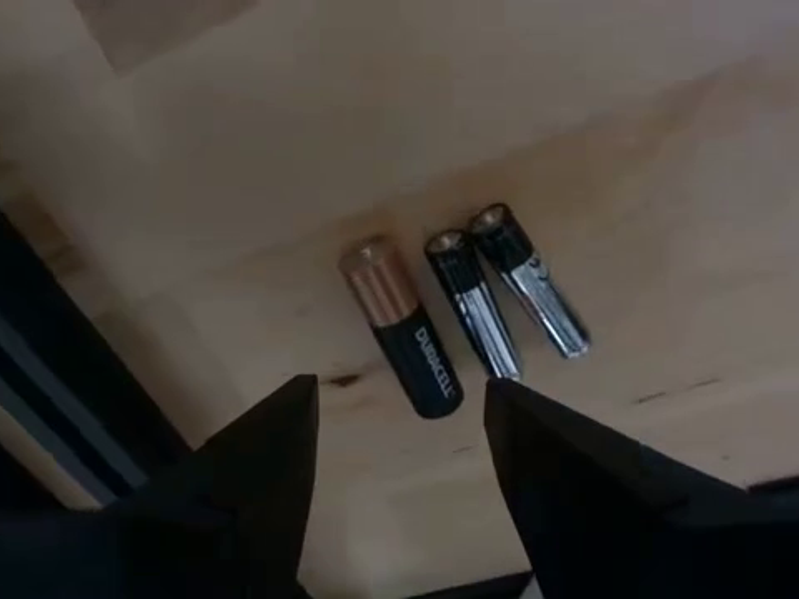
<question>If this photo were rotated 90 degrees clockwise, would the copper-and-black battery @ (370, 265) be below or above the silver-and-black battery @ (500, 235)?
Options: above | below</question>
<answer>above</answer>
<question>If you listed the objects in the order a Hebrew reader scans a line, which comes last, the copper-and-black battery @ (370, 265) or the silver-and-black battery @ (500, 235)?
Options: the copper-and-black battery | the silver-and-black battery</question>
<answer>the copper-and-black battery</answer>
